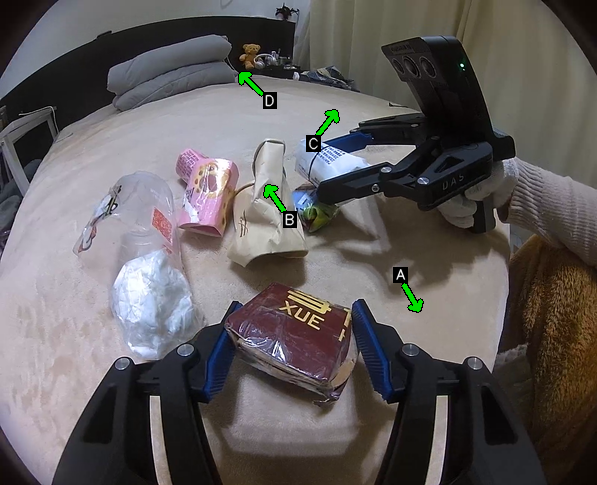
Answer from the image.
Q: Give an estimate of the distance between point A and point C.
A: 51.1 centimeters
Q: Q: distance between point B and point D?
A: 201.4 centimeters
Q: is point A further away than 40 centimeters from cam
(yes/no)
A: no
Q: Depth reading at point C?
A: 49.3 centimeters
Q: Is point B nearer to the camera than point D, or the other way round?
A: point B
